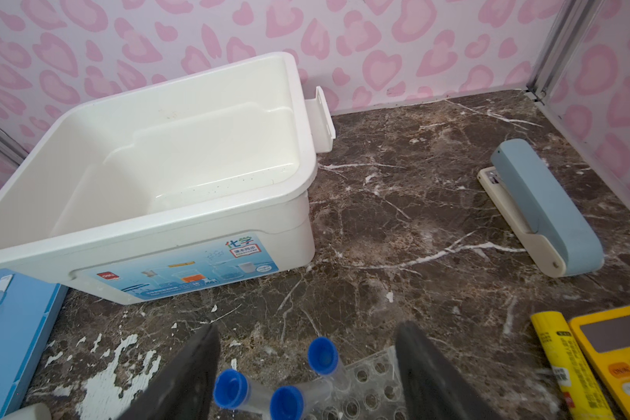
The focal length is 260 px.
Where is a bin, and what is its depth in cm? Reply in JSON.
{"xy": [164, 180], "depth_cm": 44.6}
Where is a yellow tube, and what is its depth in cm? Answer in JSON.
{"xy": [579, 386], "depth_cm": 21.1}
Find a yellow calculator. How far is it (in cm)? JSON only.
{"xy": [605, 335], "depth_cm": 23.3}
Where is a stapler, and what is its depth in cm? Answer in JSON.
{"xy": [553, 232], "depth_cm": 26.6}
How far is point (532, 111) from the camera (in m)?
0.436
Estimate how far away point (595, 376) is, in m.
0.229
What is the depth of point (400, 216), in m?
0.361
